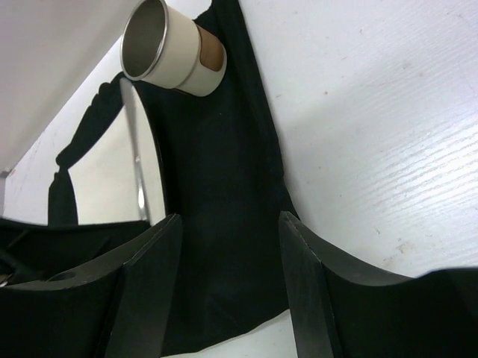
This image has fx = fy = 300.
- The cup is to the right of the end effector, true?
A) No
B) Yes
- A
